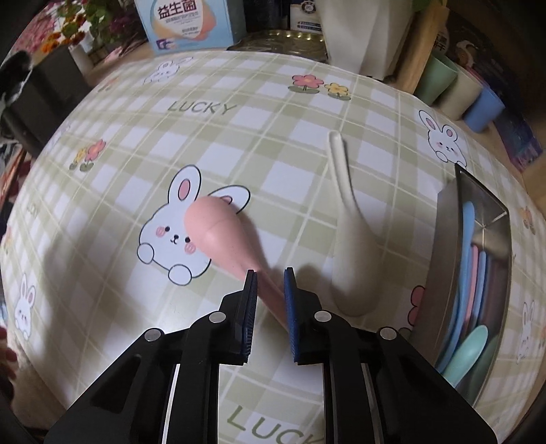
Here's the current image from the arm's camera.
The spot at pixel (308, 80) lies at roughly 225 millimetres from the camera.
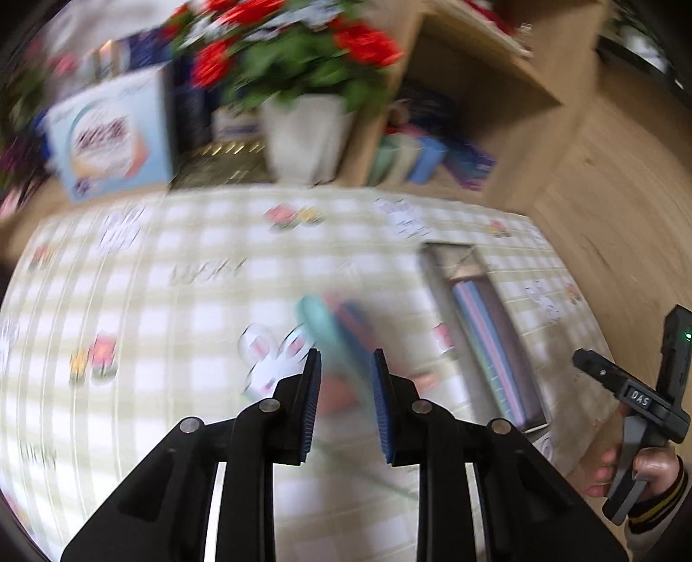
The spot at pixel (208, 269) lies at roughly 286 millimetres from the camera.
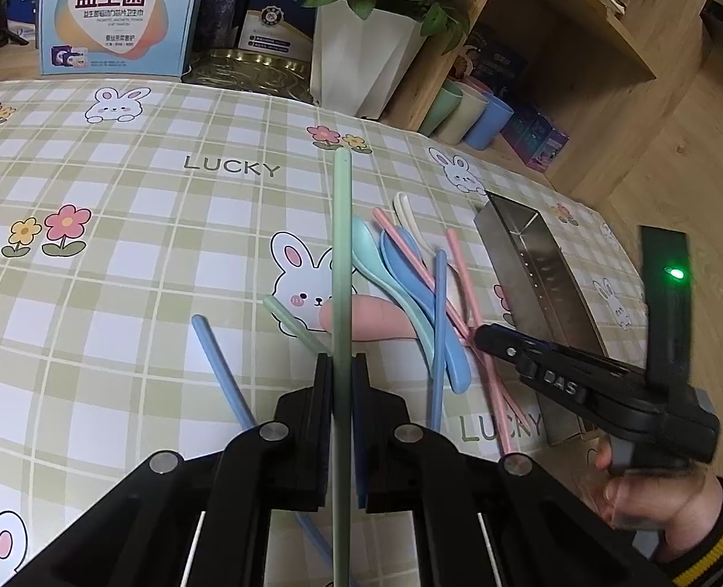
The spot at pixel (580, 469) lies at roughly 253 millimetres from the camera.
